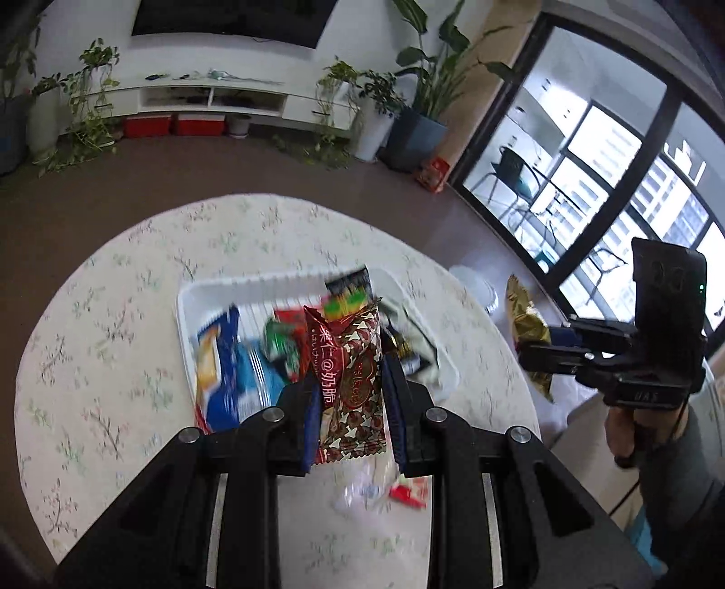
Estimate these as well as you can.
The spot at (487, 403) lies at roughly 34.8cm from the camera.
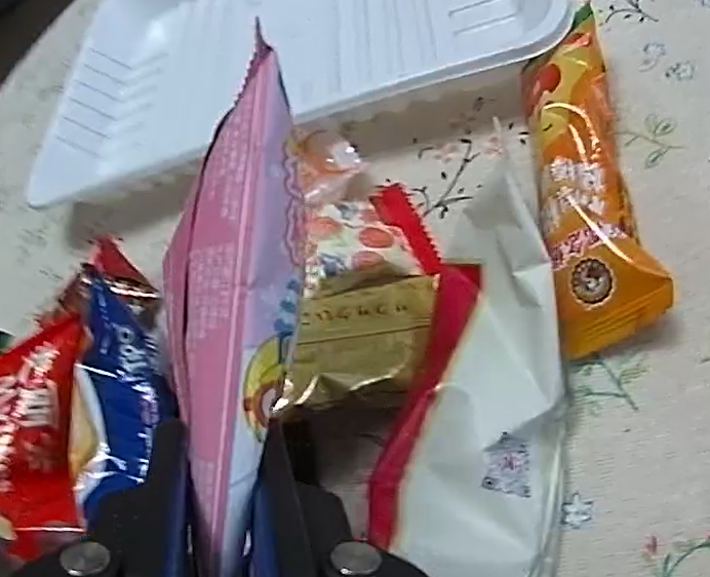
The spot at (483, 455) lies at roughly 16.1cm from the camera.
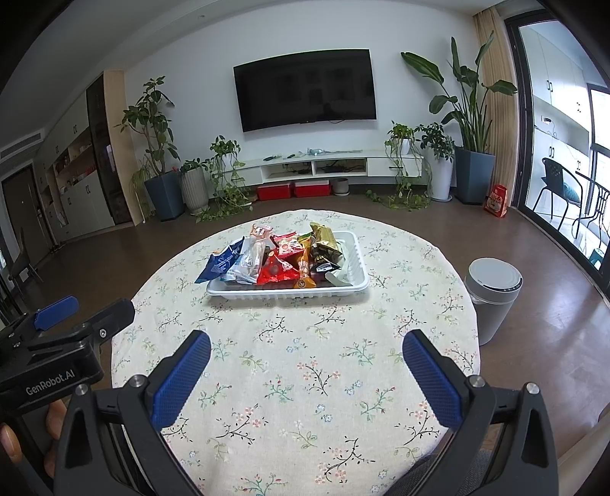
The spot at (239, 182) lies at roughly 208.4cm from the camera.
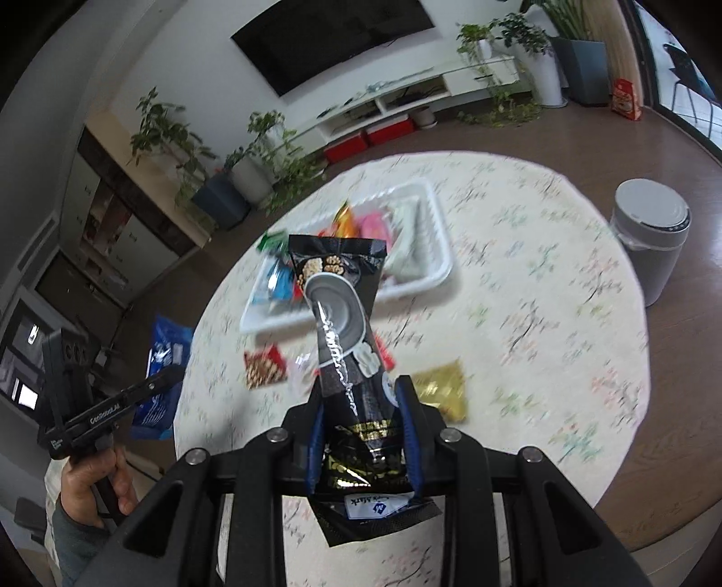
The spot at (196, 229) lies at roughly 262.7cm from the camera.
